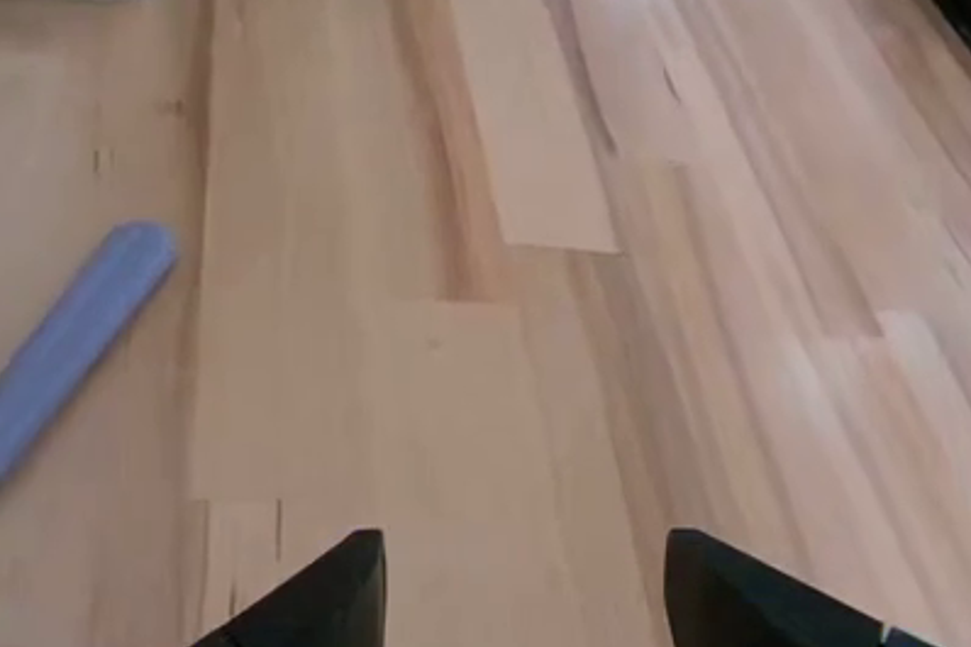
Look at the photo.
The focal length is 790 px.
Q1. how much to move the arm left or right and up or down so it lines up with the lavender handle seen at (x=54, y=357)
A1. Translate 110mm to the left and 3mm up.

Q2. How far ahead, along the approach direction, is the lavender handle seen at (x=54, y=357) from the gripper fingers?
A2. Approximately 88mm.

